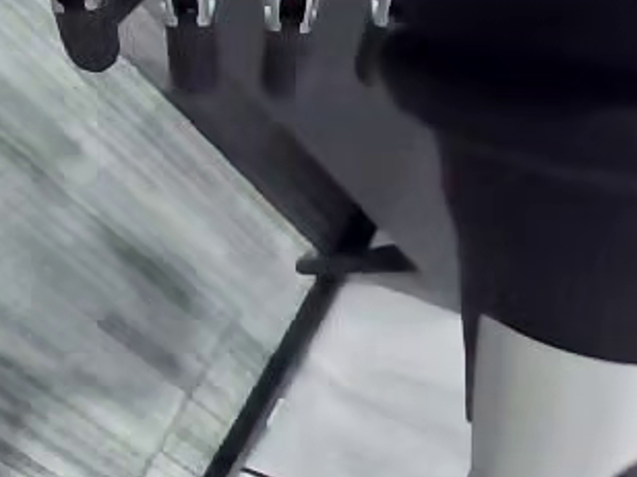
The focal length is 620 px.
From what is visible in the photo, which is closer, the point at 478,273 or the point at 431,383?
the point at 478,273

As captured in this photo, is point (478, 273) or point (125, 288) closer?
point (478, 273)

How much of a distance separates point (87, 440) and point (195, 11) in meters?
0.597

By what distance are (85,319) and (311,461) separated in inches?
11.53

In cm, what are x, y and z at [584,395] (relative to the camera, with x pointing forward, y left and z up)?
(6.9, -2.8, -1.7)

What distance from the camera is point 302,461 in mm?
737

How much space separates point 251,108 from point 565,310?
741 mm

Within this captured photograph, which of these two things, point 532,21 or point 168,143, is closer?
point 532,21

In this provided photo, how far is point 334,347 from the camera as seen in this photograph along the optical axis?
0.820 m

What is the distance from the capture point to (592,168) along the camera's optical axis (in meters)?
0.055

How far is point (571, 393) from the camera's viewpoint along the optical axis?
0.070m

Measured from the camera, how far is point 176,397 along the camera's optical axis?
71.1 cm

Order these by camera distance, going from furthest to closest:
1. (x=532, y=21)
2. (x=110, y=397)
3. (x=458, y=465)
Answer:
(x=110, y=397)
(x=458, y=465)
(x=532, y=21)

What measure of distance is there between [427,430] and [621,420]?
0.582 metres

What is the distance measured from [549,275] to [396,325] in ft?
2.379

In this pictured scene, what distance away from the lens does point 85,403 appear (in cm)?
65.5

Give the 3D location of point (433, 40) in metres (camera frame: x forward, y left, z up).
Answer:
(0.062, -0.012, 0.020)

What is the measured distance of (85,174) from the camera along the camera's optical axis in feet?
2.151

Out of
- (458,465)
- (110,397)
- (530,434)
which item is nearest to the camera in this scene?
(530,434)

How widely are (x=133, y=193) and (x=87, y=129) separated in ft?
0.277

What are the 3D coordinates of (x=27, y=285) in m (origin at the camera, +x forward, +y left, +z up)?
(0.622, 0.288, -0.045)

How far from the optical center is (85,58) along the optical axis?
175mm

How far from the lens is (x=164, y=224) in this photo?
0.708 m
